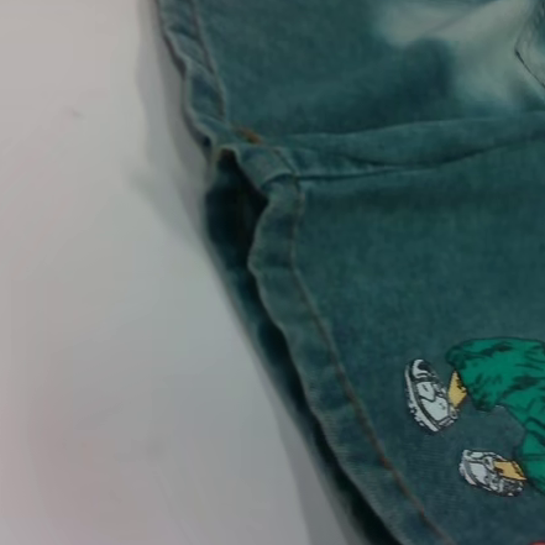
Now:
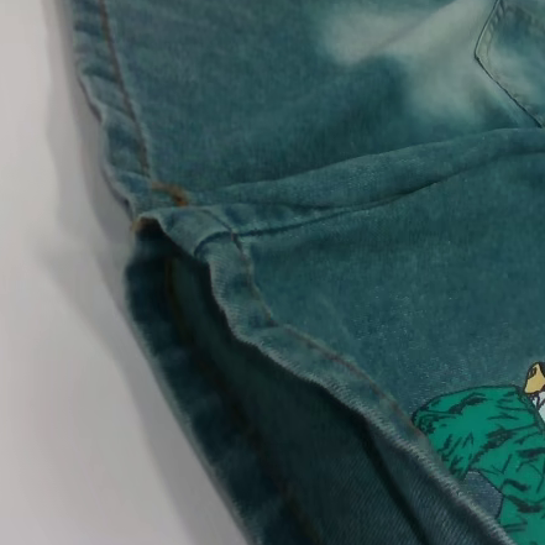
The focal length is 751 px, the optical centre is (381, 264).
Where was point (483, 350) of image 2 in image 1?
[513, 307]
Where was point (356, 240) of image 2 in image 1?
[403, 197]
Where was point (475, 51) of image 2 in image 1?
[516, 46]
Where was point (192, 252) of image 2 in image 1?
[258, 188]
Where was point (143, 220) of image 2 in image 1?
[223, 151]
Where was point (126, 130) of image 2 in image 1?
[207, 81]
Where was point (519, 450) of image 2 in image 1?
[542, 395]
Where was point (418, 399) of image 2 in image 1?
[452, 340]
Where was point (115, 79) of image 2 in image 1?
[196, 38]
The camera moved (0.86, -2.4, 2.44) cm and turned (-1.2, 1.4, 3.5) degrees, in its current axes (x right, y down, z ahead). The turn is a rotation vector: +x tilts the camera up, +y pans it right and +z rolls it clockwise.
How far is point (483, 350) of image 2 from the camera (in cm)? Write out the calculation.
Match in image 1: (513, 307)
Lens distortion: small
Corrected for the turn = (513, 307) rotated by (1.2, -1.4, -3.5) degrees = (496, 284)
Shift in y = 284 - 350 = -66 px
Pixels from centre = 284 - 264 = 20 px
Depth = (focal length * move down - pixels from centre * move ahead) / shift = (751 * (-2.4) - 20 * 2.44) / (-66) = (-1802.4 - 48.8) / (-66) = -1851.2 / (-66) = 28.0 cm
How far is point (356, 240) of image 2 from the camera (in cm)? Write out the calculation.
Match in image 1: (403, 197)
Lens distortion: small
Corrected for the turn = (403, 197) rotated by (1.2, -1.4, -3.5) degrees = (380, 180)
Shift in y = 180 - 240 = -60 px
Pixels from centre = 180 - 264 = -84 px
Depth = (focal length * move down - pixels from centre * move ahead) / shift = (751 * (-2.4) - (-84) * 2.44) / (-60) = (-1802.4 - (-204.96)) / (-60) = -1597.44 / (-60) = 26.6 cm
